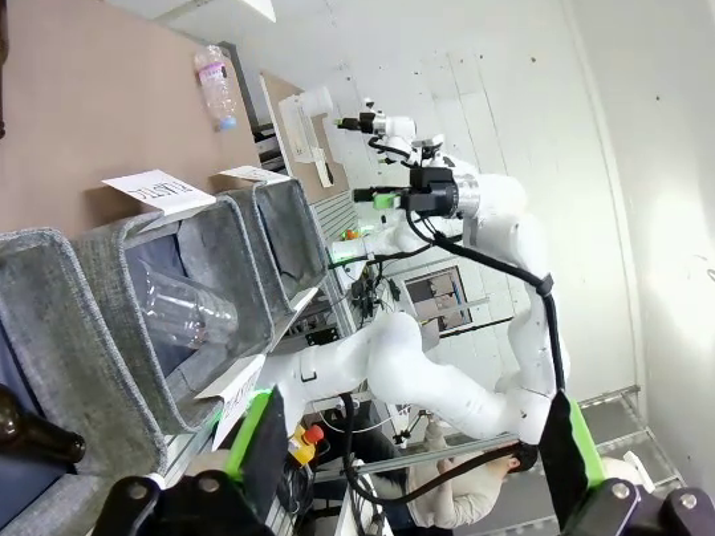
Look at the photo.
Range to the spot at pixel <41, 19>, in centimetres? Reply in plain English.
The camera is 46.8 cm from the spot at pixel <41, 19>.
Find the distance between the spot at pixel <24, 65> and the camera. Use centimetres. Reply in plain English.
About 43.7 cm.
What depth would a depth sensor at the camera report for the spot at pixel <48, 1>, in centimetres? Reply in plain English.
Maybe 48.0 cm.
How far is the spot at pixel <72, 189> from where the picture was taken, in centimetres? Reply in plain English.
Close to 49.5 cm.
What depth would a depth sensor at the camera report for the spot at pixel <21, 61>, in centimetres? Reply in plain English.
Roughly 43.3 cm from the viewpoint.
